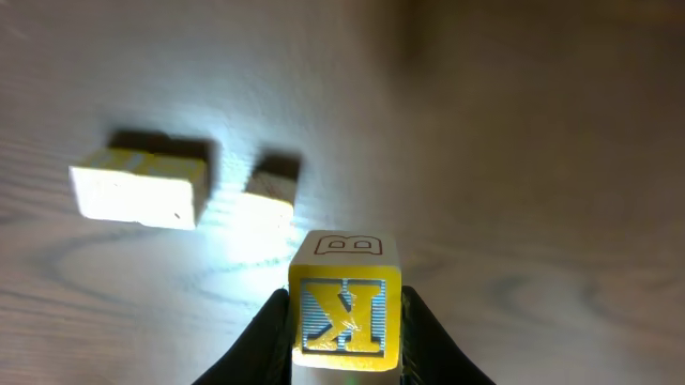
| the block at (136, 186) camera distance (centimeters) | 18.4 |
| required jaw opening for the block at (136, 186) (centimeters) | 4.2 |
